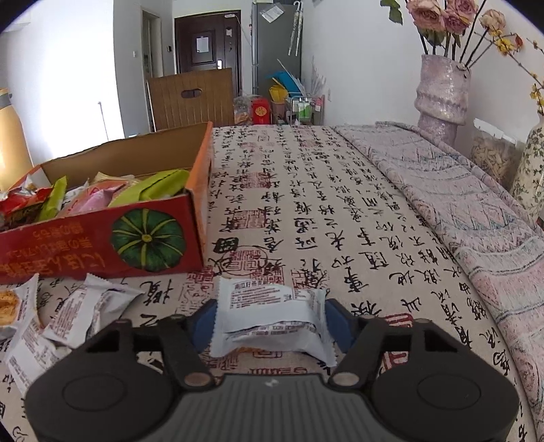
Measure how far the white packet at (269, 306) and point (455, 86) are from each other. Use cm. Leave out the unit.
56.3

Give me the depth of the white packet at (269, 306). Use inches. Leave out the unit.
5.0

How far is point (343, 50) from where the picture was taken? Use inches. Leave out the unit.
45.1

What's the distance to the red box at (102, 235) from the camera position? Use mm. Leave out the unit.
151

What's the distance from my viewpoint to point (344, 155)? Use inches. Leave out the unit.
15.9

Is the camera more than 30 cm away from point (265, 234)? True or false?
False.

